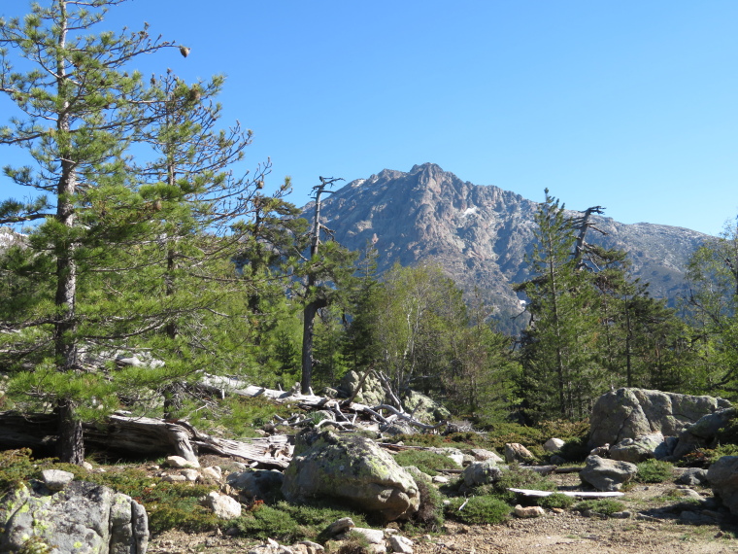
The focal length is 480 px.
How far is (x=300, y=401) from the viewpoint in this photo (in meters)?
18.2

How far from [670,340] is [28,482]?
35.2 metres

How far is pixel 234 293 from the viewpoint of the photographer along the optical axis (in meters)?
10.7

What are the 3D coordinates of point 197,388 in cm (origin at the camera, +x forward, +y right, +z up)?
(1203, -428, -277)

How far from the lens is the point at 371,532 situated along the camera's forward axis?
20.6 ft

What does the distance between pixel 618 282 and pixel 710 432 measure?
17.2m

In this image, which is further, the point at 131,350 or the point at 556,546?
the point at 131,350

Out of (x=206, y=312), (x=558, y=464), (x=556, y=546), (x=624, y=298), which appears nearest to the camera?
(x=556, y=546)

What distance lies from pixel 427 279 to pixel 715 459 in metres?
20.5

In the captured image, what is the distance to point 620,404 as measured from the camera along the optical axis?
13312 mm

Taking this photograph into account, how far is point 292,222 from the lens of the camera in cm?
1981

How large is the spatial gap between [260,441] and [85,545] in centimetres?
794

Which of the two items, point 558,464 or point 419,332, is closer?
point 558,464

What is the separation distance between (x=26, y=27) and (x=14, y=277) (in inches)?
148

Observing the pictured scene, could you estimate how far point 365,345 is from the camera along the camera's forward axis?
30766 millimetres

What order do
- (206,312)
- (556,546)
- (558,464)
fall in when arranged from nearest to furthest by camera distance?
(556,546) → (206,312) → (558,464)

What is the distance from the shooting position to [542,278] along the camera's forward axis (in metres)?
24.4

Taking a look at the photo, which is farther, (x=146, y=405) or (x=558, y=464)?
(x=558, y=464)

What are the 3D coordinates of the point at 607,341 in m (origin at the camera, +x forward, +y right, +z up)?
(25.92, 12.82, -3.47)

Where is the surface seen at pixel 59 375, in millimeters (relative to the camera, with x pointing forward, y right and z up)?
(6191, -3972, -1266)

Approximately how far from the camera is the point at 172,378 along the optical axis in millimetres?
7168

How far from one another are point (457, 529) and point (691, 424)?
8006mm

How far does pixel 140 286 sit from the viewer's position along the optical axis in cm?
909
